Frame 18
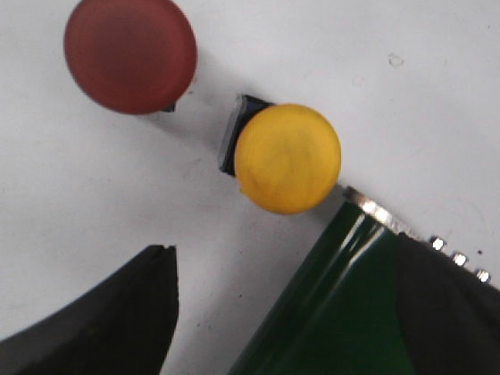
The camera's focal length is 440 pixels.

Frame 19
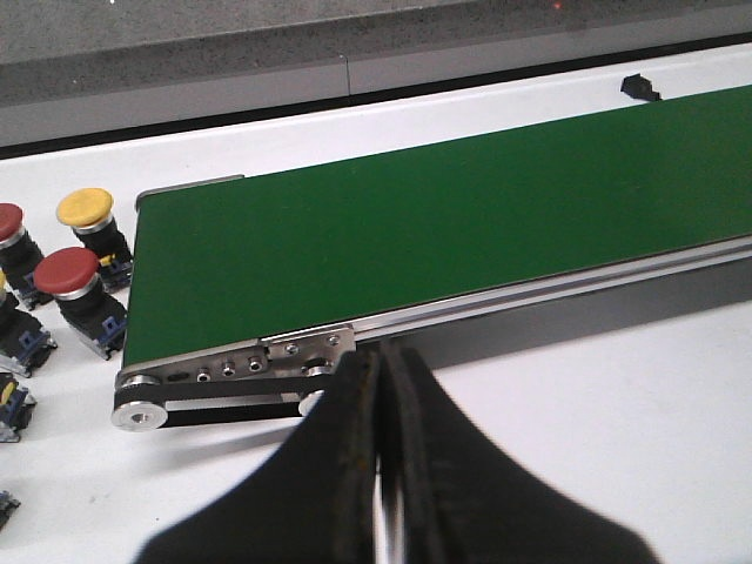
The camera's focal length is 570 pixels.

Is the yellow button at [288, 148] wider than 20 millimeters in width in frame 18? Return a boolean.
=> True
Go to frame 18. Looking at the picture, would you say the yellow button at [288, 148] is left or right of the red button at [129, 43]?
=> Right.
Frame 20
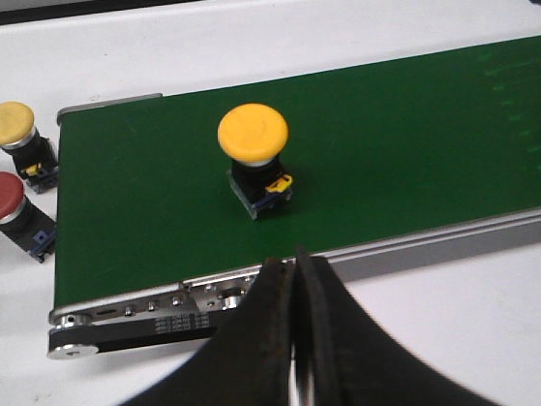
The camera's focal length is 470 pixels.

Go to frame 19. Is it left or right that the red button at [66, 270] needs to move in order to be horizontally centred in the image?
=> Right.
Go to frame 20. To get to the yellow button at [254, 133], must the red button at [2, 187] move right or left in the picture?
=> Right.
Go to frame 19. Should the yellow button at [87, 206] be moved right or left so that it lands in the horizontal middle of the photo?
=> Right.
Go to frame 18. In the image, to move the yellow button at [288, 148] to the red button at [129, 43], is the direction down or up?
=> Up.
